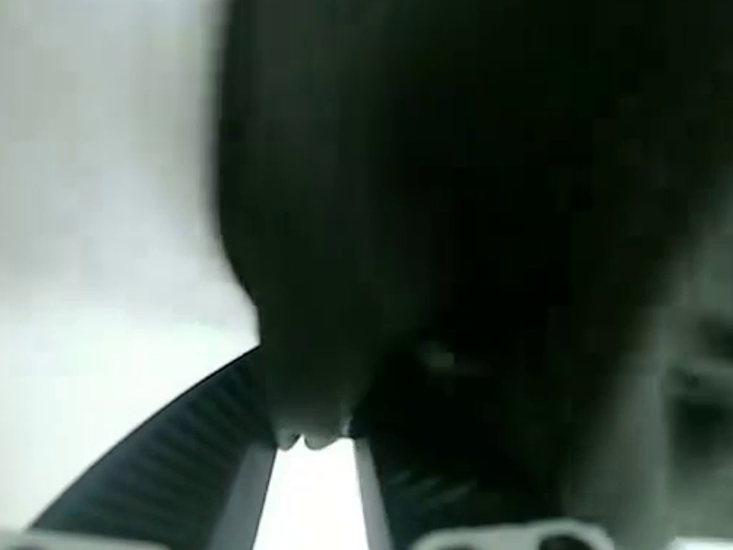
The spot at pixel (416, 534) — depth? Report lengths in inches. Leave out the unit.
3.2

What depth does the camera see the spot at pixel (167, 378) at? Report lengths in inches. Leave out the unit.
5.3

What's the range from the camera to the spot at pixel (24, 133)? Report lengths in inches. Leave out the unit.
4.4

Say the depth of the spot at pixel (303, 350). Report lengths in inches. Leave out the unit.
5.0

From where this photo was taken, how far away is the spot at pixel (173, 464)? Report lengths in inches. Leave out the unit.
3.7

